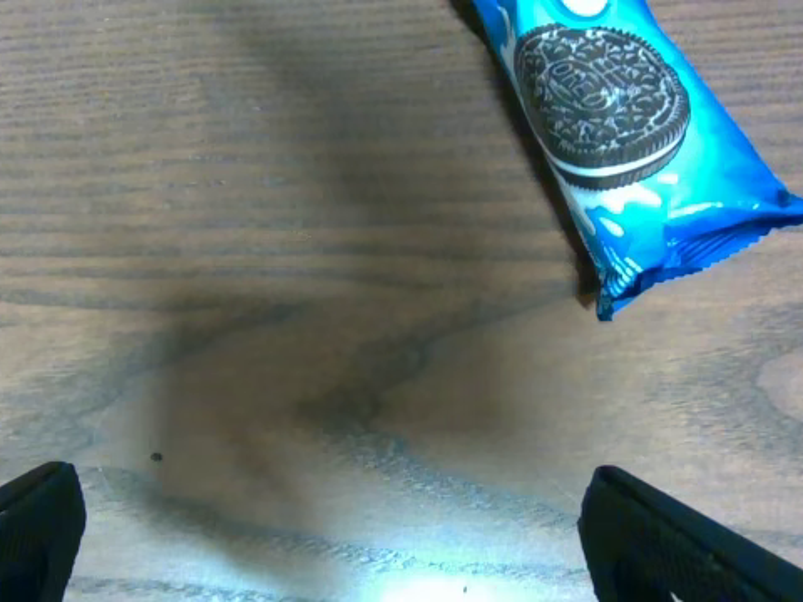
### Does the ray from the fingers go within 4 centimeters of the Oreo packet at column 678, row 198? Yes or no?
no

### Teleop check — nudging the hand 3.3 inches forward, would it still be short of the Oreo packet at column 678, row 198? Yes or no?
no

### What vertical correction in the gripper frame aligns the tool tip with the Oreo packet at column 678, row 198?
up 3.8 centimeters

